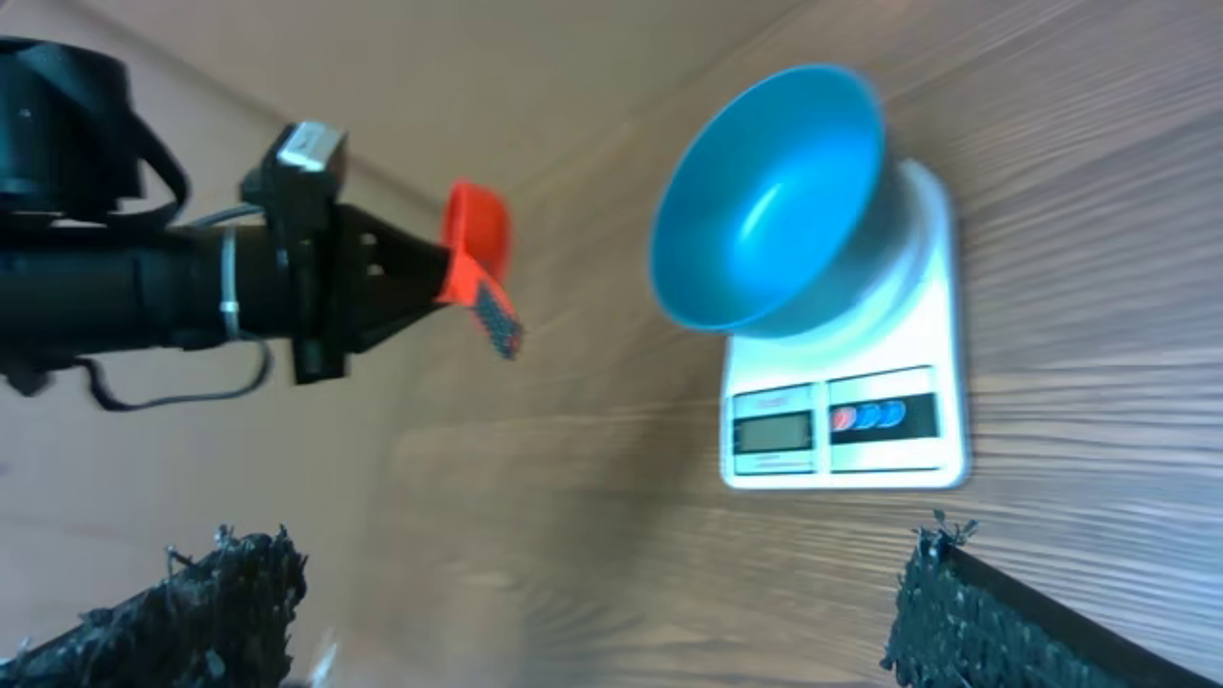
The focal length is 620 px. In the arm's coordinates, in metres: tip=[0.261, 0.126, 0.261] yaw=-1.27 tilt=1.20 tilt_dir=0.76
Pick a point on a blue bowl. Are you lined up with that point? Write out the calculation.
Blue bowl: pixel (774, 222)
Spot straight below the gripper: (1117, 669)
Offset right in the image ≈ -0.091 m
Offset up in the image ≈ 0.278 m
Image right, in the arm's axes = (cos(yaw), sin(yaw)) = (cos(-1.27), sin(-1.27)) = (0.296, -0.955)
Image up, in the arm's axes = (-sin(yaw), cos(yaw)) = (0.955, 0.296)
Move = offset right · image right + offset up · image up = -0.091 · (0.296, -0.955) + 0.278 · (0.955, 0.296) = (0.239, 0.169) m
Target = tip + move = (0.261, 0.126) + (0.239, 0.169) = (0.500, 0.295) m
Distance to move = √(0.239² + 0.169²) = 0.293 m
Lined up (within 0.02 m)? 0.293 ≥ 0.02, so no
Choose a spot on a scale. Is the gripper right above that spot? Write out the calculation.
Scale: pixel (843, 392)
Spot straight below the gripper: (1117, 669)
Offset right in the image ≈ -0.078 m
Offset up in the image ≈ 0.148 m
Image right, in the arm's axes = (cos(yaw), sin(yaw)) = (cos(-1.27), sin(-1.27)) = (0.296, -0.955)
Image up, in the arm's axes = (-sin(yaw), cos(yaw)) = (0.955, 0.296)
Move = offset right · image right + offset up · image up = -0.078 · (0.296, -0.955) + 0.148 · (0.955, 0.296) = (0.118, 0.118) m
Target = tip + move = (0.261, 0.126) + (0.118, 0.118) = (0.379, 0.244) m
Distance to move = √(0.118² + 0.118²) = 0.167 m
Lined up (within 0.02 m)? 0.167 ≥ 0.02, so no
